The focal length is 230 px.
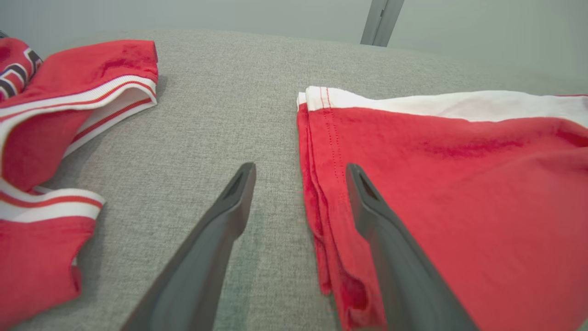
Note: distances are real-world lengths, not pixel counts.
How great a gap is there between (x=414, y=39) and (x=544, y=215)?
59.2 centimetres

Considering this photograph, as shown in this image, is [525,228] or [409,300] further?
[525,228]

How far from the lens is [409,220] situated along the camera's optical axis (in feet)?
0.408

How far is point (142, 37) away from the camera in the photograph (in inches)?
10.75

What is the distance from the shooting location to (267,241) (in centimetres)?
11.9

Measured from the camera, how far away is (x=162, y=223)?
0.120 metres

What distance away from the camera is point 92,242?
111mm

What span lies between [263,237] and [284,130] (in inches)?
3.23

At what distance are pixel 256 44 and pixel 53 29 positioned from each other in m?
0.656

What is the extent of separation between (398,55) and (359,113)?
184 millimetres

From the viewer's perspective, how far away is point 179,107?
0.586 ft

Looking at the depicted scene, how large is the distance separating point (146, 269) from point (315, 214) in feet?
0.293

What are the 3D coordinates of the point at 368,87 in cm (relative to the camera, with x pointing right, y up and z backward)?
(7.3, 7.1, -22.0)

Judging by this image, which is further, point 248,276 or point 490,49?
point 490,49

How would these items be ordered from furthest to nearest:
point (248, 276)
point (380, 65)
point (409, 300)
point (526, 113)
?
point (380, 65)
point (526, 113)
point (248, 276)
point (409, 300)

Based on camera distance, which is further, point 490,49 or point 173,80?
point 490,49

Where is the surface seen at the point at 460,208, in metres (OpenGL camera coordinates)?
(0.099, -0.029, -0.131)

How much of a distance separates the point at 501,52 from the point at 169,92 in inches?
32.70

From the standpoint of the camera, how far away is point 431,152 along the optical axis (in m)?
0.154

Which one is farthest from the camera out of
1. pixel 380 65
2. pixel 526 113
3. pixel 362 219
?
pixel 380 65

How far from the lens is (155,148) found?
0.493ft

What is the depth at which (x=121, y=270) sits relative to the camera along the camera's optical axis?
0.105m

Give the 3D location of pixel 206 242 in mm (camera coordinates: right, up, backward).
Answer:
(-26, -25, -66)
